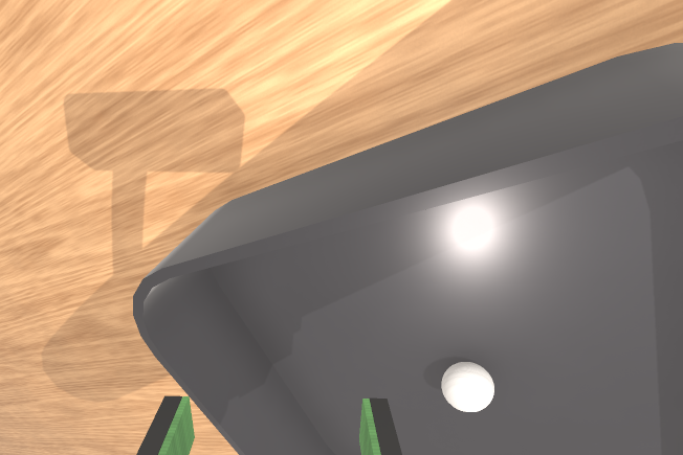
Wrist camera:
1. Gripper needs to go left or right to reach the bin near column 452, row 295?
Right
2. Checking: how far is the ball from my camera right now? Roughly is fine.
Approx. 23 cm
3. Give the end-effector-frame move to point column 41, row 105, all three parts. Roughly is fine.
Left 15 cm / up 11 cm / forward 15 cm
